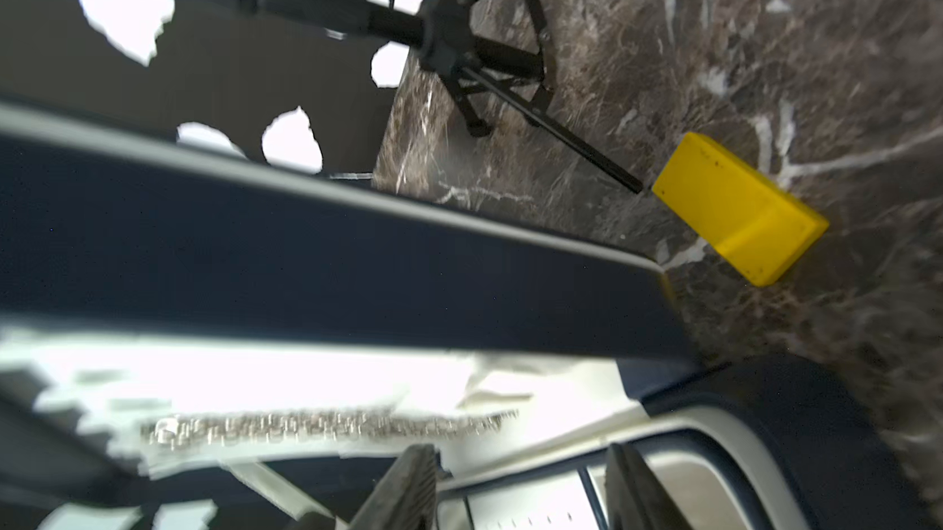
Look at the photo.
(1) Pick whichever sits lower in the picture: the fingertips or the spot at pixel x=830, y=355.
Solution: The fingertips are lower in the picture.
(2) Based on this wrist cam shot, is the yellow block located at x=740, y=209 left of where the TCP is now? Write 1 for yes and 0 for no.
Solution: 0
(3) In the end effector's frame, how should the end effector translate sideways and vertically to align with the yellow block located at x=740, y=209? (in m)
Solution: Move the gripper 0.085m to the right and 0.033m up.
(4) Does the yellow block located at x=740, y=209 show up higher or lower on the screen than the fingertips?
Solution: In the picture, the yellow block located at x=740, y=209 appears higher than the fingertips.
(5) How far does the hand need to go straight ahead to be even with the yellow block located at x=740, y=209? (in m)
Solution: I'd say 0.073m.
